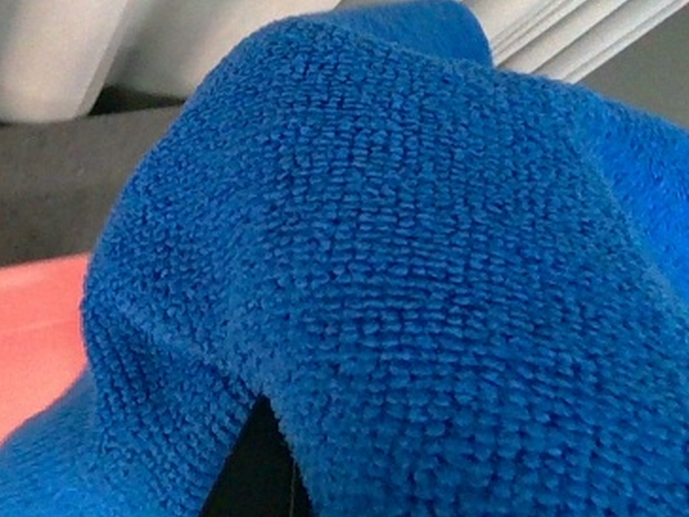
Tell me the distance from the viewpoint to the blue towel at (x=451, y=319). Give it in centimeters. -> 7.5 centimeters
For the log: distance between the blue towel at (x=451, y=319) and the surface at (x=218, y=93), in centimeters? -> 5.1 centimeters
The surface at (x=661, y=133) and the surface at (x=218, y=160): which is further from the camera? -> The surface at (x=661, y=133)
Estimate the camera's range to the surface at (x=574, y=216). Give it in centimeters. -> 8.8 centimeters
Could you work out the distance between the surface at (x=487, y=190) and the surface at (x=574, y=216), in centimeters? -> 1.0 centimeters
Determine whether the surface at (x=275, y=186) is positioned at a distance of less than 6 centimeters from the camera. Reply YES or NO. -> NO
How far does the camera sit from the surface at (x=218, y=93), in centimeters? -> 10.6 centimeters
